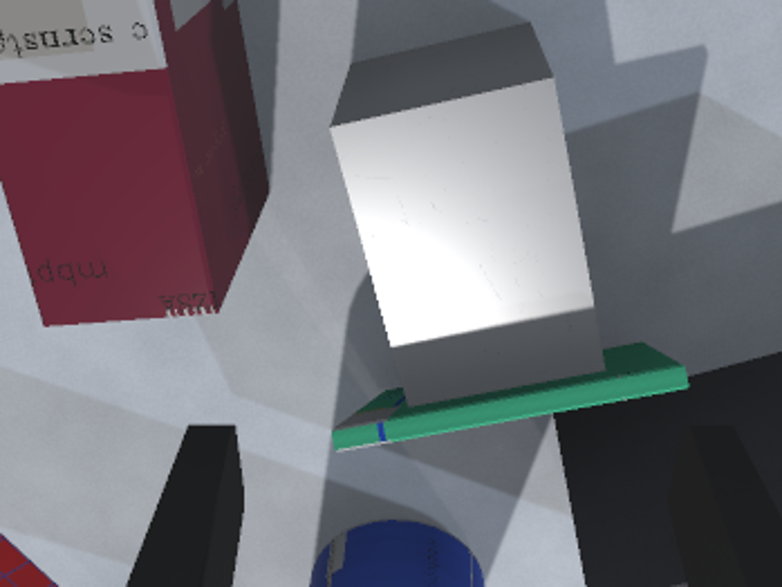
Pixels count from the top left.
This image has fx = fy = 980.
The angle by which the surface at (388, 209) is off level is 0 deg.
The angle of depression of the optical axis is 63 deg.
